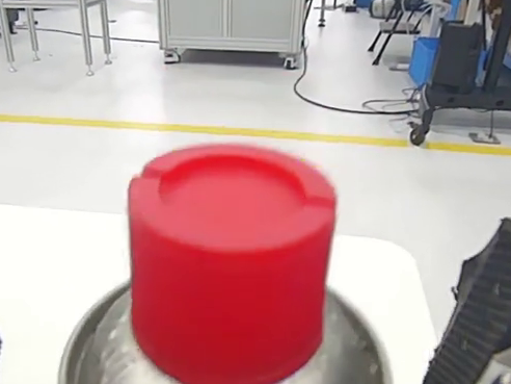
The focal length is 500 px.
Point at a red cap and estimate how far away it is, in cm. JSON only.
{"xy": [224, 283], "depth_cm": 6.6}
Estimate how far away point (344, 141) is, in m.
2.26
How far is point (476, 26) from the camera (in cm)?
224.0
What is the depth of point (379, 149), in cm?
217.6
